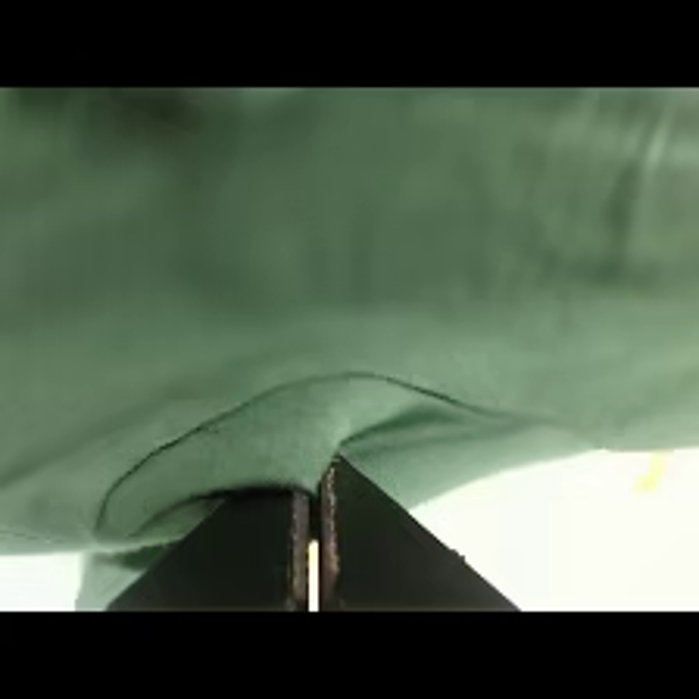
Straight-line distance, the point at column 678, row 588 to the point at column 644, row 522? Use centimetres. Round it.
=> 13 cm
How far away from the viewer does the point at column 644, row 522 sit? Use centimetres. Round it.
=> 54 cm
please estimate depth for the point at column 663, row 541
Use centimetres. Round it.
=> 57 cm
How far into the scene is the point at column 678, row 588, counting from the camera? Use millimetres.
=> 621 mm
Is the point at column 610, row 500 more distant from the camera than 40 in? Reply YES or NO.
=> NO
